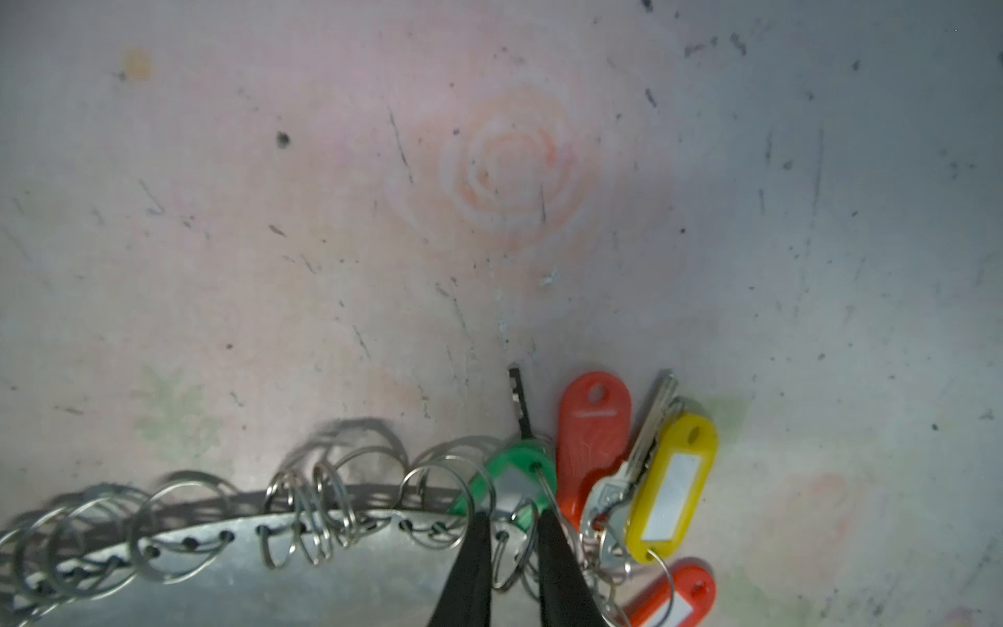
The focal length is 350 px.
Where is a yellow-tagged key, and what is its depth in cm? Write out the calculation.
Location: (670, 488)
Endpoints: (641, 563), (698, 415)
Size in the image = sqrt((698 - 641)^2 + (563 - 415)^2) = 159 px
Real size ≈ 4.9 cm
Depth = focal length * real size / size in the image = 350 * 4.9 / 159 = 10.8 cm
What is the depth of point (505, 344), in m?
0.101
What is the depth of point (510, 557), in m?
0.072
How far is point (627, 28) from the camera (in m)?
0.089
